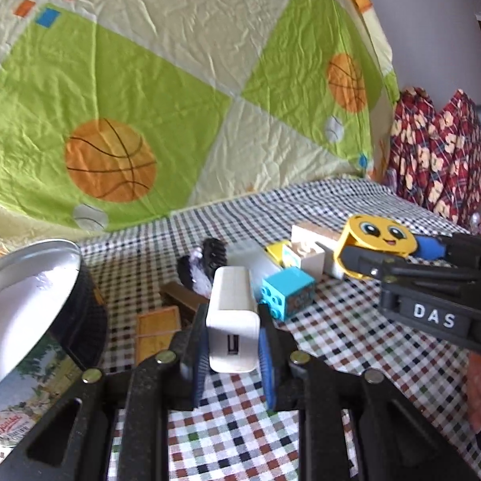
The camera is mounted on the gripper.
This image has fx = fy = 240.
Question: How much jaw opening does the white USB charger at x=232, y=328 require? Write numbers in words.
Answer: twenty-two millimetres

Question: Can you tell how far the white USB charger at x=232, y=328 is from the camera? Write numbers in words.
Answer: ninety-seven millimetres

